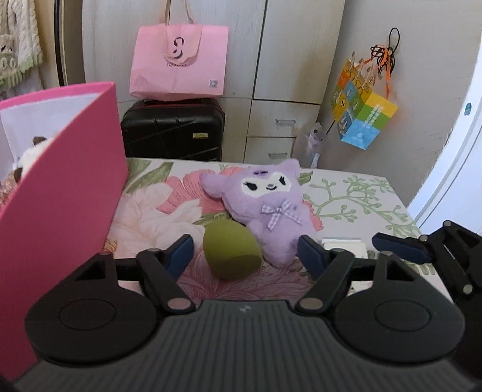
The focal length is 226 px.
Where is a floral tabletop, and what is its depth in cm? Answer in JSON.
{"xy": [355, 193], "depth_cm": 27.3}
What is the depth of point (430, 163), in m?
0.434
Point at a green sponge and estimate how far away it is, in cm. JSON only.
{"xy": [230, 252], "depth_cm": 15.0}
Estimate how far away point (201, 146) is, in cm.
73.0
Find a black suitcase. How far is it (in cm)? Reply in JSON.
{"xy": [173, 130], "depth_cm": 67.2}
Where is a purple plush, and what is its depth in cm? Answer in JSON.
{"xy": [265, 208], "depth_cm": 18.7}
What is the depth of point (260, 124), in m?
0.998
